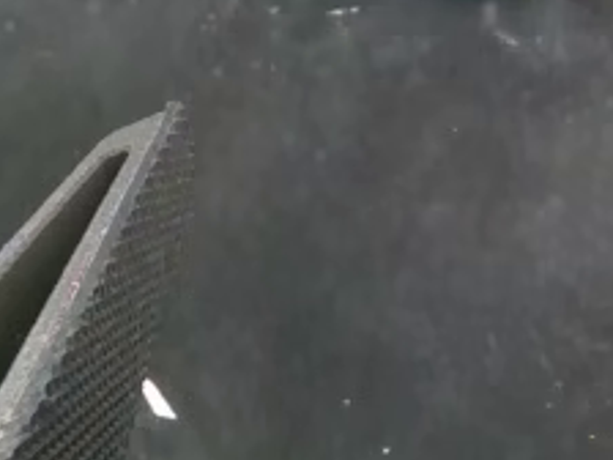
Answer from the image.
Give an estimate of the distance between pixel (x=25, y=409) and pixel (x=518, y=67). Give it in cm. 25.5cm
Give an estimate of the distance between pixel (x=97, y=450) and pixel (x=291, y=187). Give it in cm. 21.1cm
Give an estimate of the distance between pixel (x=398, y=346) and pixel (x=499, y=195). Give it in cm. 6.1cm
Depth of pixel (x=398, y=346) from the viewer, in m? 0.280m
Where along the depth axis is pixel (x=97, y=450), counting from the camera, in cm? 10.0cm
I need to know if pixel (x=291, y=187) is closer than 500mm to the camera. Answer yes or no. yes
